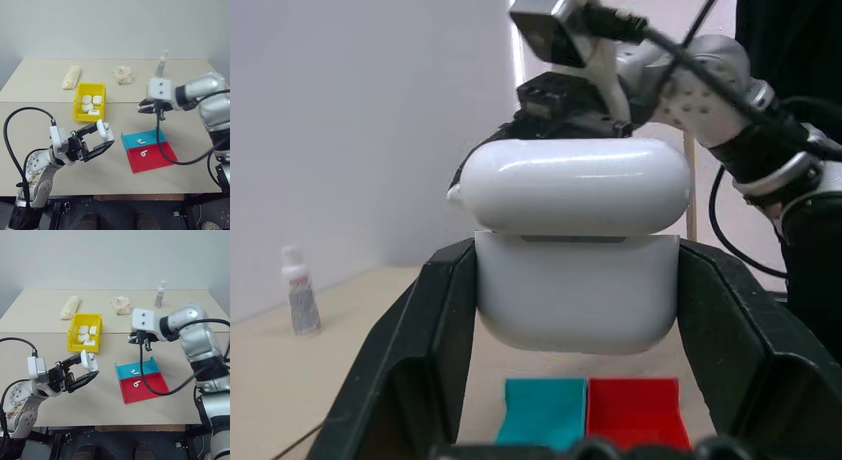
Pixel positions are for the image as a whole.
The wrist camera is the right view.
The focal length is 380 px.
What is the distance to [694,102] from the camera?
0.918 ft

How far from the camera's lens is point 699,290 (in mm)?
80

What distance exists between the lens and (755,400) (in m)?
0.06

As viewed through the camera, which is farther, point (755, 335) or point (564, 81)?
point (564, 81)

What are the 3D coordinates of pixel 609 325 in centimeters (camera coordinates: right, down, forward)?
(1.8, 2.1, 8.8)

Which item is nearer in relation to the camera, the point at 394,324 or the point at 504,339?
the point at 394,324

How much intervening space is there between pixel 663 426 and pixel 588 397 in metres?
0.06

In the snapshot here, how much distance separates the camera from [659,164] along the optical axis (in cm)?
7.7

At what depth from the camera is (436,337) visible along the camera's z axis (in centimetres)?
6.2

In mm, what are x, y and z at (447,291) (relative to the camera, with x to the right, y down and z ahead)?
(-17, 11, 73)

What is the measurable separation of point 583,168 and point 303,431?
375 mm

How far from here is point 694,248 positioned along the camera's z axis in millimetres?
89

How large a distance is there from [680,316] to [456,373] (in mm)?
54

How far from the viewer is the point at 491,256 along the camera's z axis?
3.62 inches

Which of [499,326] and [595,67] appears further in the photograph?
[595,67]

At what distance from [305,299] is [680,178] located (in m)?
0.59

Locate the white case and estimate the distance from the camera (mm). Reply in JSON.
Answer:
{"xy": [574, 249], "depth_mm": 89}

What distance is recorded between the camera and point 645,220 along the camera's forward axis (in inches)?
3.11
